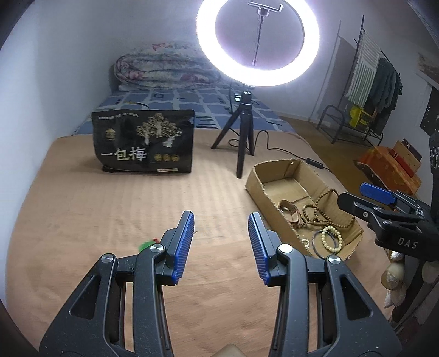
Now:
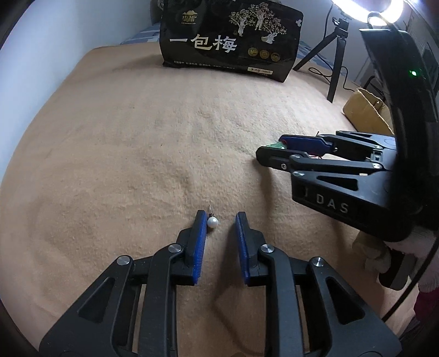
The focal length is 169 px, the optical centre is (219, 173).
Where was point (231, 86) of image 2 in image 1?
[142, 192]
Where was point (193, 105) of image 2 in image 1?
[115, 214]
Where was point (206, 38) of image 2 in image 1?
[124, 151]
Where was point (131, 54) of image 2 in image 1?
[83, 151]
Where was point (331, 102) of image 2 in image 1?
[240, 177]
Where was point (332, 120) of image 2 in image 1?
[225, 203]
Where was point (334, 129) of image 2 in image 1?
[223, 213]
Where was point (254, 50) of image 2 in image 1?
[158, 155]
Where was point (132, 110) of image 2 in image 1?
[83, 217]
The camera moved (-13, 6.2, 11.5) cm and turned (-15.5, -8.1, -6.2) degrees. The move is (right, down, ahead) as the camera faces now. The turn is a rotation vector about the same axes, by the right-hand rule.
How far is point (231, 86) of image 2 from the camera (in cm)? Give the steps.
Same point in image 1: (142, 192)
Lens distortion: too large to triangulate
Estimated depth: about 22.7 cm
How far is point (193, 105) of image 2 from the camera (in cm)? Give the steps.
Same point in image 1: (115, 214)
Lens distortion: too large to triangulate
Estimated depth: about 19.0 cm
